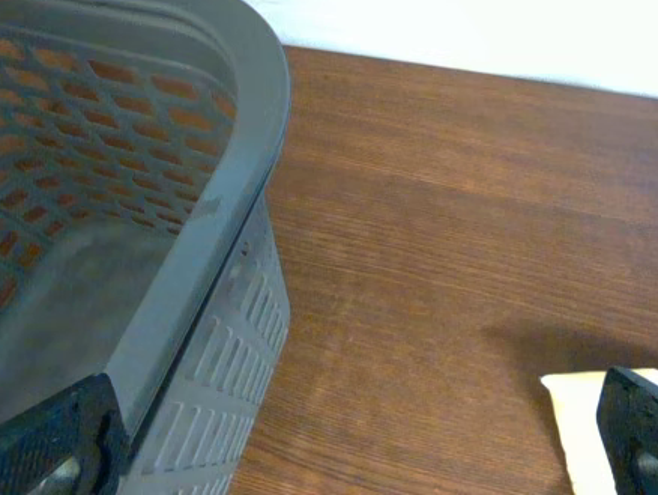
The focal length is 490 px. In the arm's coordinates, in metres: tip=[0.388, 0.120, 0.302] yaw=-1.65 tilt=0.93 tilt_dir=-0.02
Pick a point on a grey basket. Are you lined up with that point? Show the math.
Grey basket: at (84, 86)
Where the gripper would land if it went straight down: (389, 457)
Offset right in the image ≈ -0.163 m
Offset up in the image ≈ 0.178 m
Image right, in the arm's axes = (cos(yaw), sin(yaw)) = (cos(-1.65), sin(-1.65)) = (-0.079, -0.997)
Image up, in the arm's axes = (-sin(yaw), cos(yaw)) = (0.997, -0.079)
Move = offset right × image right + offset up × image up = -0.163 × (-0.079, -0.997) + 0.178 × (0.997, -0.079) = (0.190, 0.148) m
Target = tip + move = (0.388, 0.120) + (0.190, 0.148) = (0.578, 0.268) m
Length of the move = √(0.190² + 0.148²) = 0.241 m
Lined up (within 0.02 m)? 0.241 ≥ 0.02, so no
